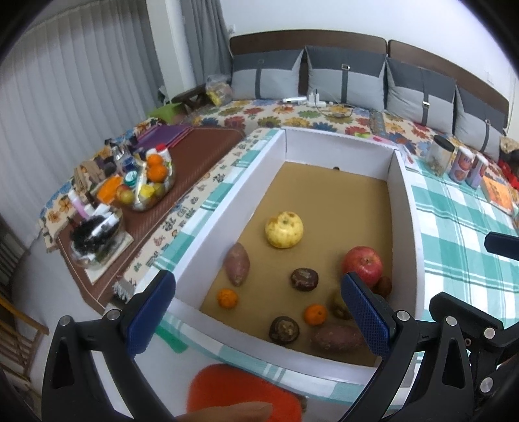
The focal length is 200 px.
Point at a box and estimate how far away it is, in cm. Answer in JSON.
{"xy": [357, 155], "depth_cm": 44.5}
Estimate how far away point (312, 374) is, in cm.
13.7
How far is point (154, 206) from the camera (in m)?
0.606
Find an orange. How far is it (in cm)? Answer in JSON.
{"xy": [316, 314], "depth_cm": 24.7}
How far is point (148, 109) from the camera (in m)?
2.399
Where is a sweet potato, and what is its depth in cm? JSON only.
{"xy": [236, 264], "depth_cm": 30.4}
